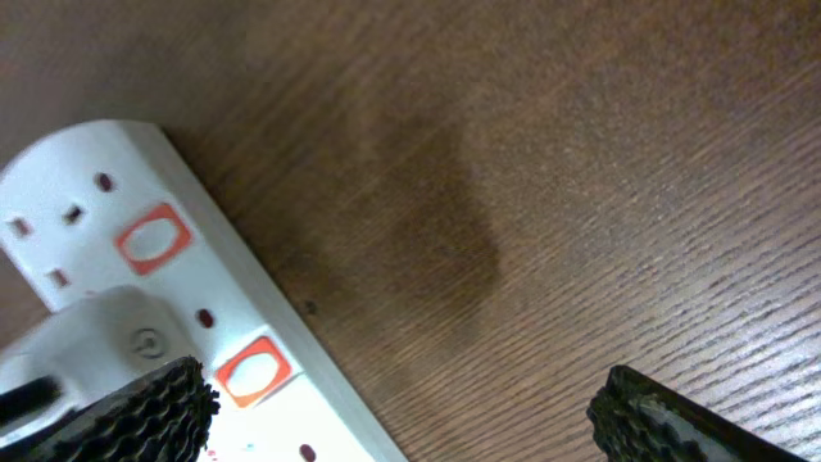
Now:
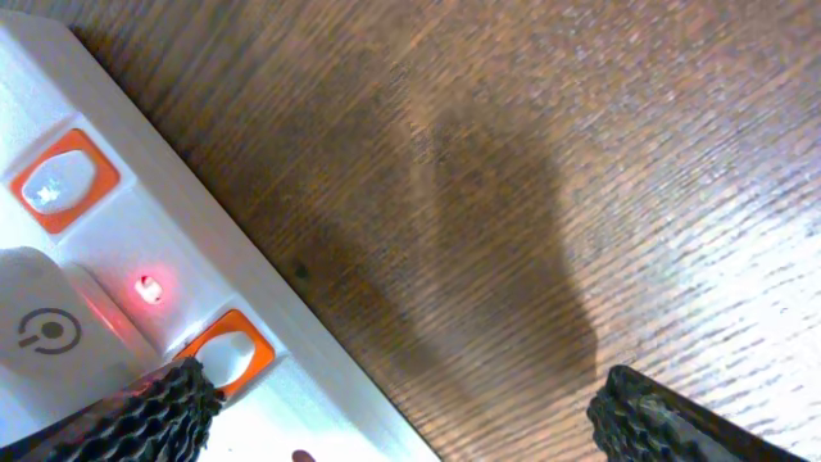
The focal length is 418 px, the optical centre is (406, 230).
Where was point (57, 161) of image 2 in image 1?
[150, 224]
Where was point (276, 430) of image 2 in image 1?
[289, 428]
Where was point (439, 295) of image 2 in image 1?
[414, 332]
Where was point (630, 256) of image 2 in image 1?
[547, 309]
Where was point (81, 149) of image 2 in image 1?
[168, 217]
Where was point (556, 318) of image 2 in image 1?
[497, 353]
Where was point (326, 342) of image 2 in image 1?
[328, 364]
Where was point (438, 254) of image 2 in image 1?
[414, 302]
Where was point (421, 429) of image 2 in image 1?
[397, 438]
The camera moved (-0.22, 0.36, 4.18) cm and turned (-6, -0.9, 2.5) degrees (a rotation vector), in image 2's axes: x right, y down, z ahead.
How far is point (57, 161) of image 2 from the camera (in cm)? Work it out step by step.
In image 1: (150, 224)
Lens distortion: small
With the camera's turn undone = (150, 224) rotated by (6, 0.9, -2.5) degrees = (157, 191)
Parallax in x = 157 - 57 = 100 px
Pixels from centre = 157 - 406 = -249 px
Depth = (focal length × move right - pixels from centre × move ahead) / parallax = (418 × (-0.22) - (-249) × 4.18) / 100 = (-91.96 - (-1040.82)) / 100 = 948.86 / 100 = 9.5 cm
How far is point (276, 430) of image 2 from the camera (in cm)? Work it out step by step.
In image 1: (289, 428)
Lens distortion: small
With the camera's turn undone = (289, 428) rotated by (6, 0.9, -2.5) degrees = (308, 381)
Parallax in y = 381 - 430 = -49 px
Pixels from centre = 381 - 230 = 151 px
Depth = (focal length × move down - pixels from centre × move ahead) / parallax = (418 × 0.36 - 151 × 4.18) / (-49) = (150.48 - 631.18) / (-49) = -480.7 / (-49) = 9.8 cm
